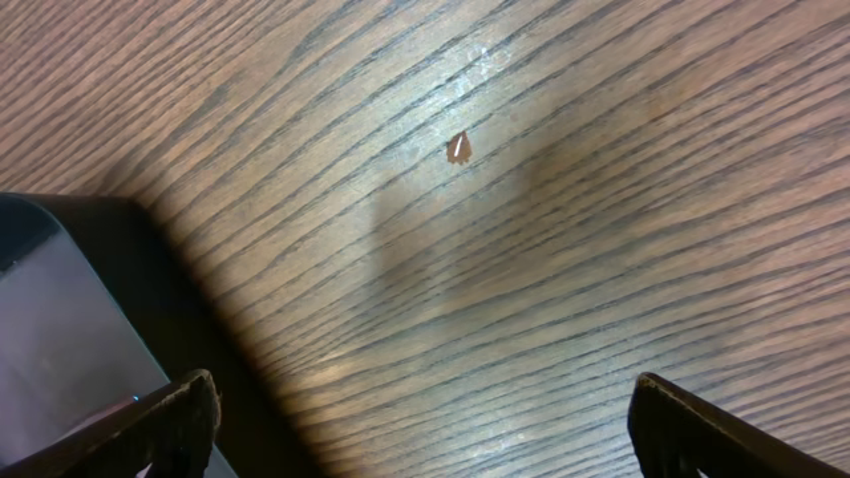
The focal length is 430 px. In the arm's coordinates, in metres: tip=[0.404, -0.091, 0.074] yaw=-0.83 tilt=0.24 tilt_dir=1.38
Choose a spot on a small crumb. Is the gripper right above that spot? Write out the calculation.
Small crumb: at (458, 146)
Where the gripper would land: (450, 280)
Error right in the picture: about 0.002 m
Error up in the picture: about 0.051 m
Picture right, in the arm's axes = (cos(yaw), sin(yaw)) = (cos(-0.83), sin(-0.83)) = (0.675, -0.738)
Picture up, in the arm's axes = (-sin(yaw), cos(yaw)) = (0.738, 0.675)
Move = error right * picture right + error up * picture up = 0.002 * (0.675, -0.738) + 0.051 * (0.738, 0.675) = (0.039, 0.033) m
Target = tip + move = (0.404, -0.091) + (0.039, 0.033) = (0.443, -0.058) m
Length of the move = sqrt(0.039^2 + 0.033^2) = 0.051 m
Lined up (within 0.02 m)? 0.051 >= 0.02, so no
